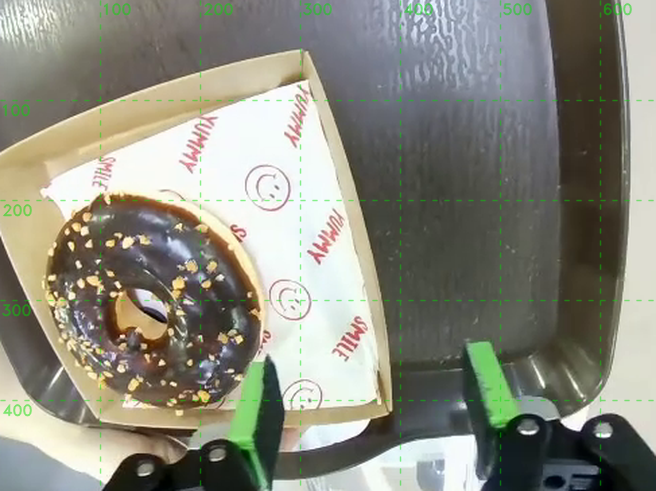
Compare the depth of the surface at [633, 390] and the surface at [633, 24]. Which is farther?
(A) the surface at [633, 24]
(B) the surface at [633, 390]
B
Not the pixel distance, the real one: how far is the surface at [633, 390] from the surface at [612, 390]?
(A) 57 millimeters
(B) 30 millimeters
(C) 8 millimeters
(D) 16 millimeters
B
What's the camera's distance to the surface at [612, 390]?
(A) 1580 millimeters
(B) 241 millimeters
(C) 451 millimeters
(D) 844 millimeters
C
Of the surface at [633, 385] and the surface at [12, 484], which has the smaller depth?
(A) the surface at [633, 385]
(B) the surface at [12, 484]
A
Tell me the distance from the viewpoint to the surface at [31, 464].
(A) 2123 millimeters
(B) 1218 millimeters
A
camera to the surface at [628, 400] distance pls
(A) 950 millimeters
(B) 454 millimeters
B
